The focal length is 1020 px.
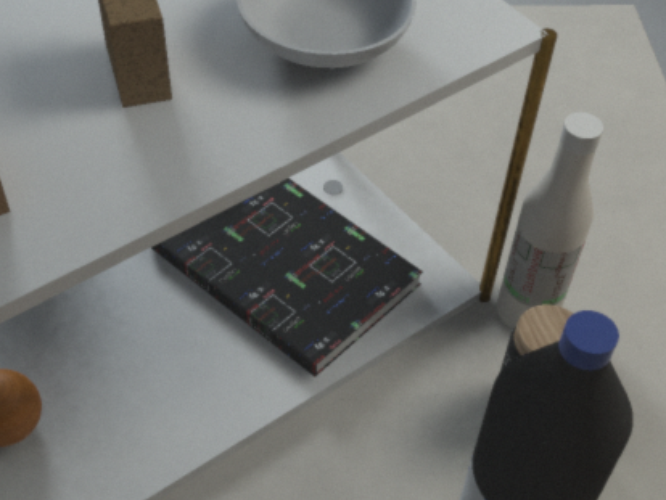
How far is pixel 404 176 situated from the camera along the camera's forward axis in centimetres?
107.5

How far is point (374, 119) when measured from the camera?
675mm

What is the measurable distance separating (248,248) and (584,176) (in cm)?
32.1

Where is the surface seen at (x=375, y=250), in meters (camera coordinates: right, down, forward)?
(0.040, 0.000, 0.964)

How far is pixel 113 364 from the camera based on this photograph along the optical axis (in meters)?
0.891

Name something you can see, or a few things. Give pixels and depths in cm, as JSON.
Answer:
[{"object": "box", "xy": [132, 31], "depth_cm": 63.2}, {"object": "bottle", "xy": [552, 224], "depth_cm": 83.8}]

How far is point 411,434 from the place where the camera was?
868 mm

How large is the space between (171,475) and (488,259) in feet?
1.115

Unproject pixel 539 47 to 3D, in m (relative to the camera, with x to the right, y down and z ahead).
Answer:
(0.150, -0.146, 0.746)

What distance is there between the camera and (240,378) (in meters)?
0.885

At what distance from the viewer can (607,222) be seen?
3.419 feet

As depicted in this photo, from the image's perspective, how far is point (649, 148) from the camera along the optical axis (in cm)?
111.7

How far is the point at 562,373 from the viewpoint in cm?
57.1
